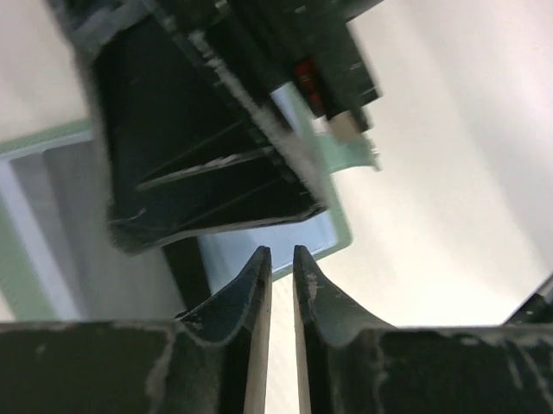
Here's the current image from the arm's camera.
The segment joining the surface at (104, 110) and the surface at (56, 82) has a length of 10.3cm.
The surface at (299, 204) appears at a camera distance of 9.7cm.
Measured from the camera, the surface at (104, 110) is 8.8cm away.
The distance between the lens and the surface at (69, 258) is 16.2cm.
